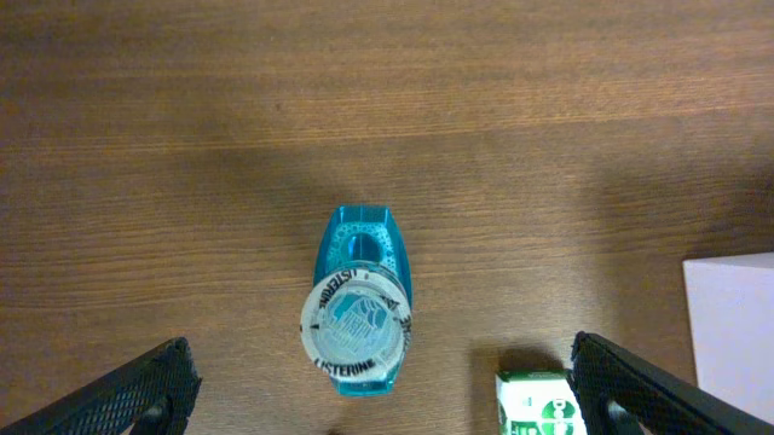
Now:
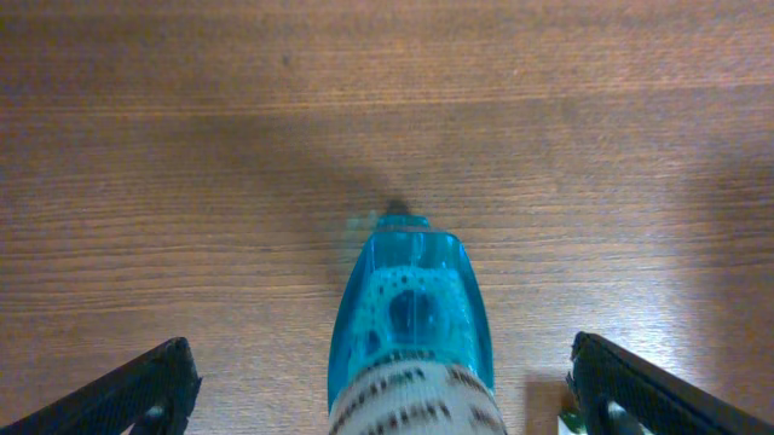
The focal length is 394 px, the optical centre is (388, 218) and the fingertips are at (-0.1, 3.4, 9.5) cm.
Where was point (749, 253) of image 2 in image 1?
[629, 241]
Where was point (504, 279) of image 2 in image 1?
[449, 267]
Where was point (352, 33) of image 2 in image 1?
[328, 86]
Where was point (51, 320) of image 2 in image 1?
[87, 314]
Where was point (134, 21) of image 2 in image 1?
[163, 80]
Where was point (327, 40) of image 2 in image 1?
[309, 92]
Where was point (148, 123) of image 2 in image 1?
[172, 156]
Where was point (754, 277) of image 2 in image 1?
[634, 259]
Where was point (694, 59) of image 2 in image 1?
[577, 102]
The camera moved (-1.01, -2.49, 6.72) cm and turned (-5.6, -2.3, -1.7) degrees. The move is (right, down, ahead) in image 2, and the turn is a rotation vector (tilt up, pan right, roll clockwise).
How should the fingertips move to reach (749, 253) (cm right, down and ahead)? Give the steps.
Match in image 1: (629, 241)
Lens distortion: small
With the camera's turn undone = (629, 241) rotated by (5.6, 2.3, 1.7) degrees = (651, 210)
Shift in x = 651 - 749 = -98 px
Pixels from centre = 651 - 388 = 263 px
Depth = (focal length * move right - pixels from centre * move ahead) / shift = (394 * (-1.01) - 263 * 6.72) / (-98) = (-397.94 - 1767.36) / (-98) = -2165.3 / (-98) = 22.1 cm
Right of the camera: about 20.5 cm
Down from the camera: about 2.0 cm
Offset = (right, down, depth) - fingertips = (20.5, 2.0, 22.1) - (-0.1, 3.4, 9.5) = (20.6, -1.4, 12.6) cm
Between the fingers? no
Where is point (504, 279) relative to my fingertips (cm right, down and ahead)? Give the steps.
Match in image 1: (449, 267)
Lens distortion: small
With the camera's turn undone = (449, 267) rotated by (5.6, 2.3, 1.7) degrees = (464, 230)
Shift in y = 230 - 279 = -49 px
Pixels from centre = 230 - 218 = 12 px
Depth = (focal length * move down - pixels from centre * move ahead) / shift = (394 * (-2.49) - 12 * 6.72) / (-49) = (-981.06 - 80.64) / (-49) = -1061.7 / (-49) = 21.7 cm
Right of the camera = (x - centre x) * depth / focal length = (504 - 388) * 21.7 / 394 = 6.4 cm
Down from the camera = (y - centre y) * depth / focal length = (279 - 218) * 21.7 / 394 = 3.4 cm
Offset = (right, down, depth) - fingertips = (6.4, 3.4, 21.7) - (-0.1, 3.4, 9.5) = (6.5, 0.0, 12.2) cm
Between the fingers? no
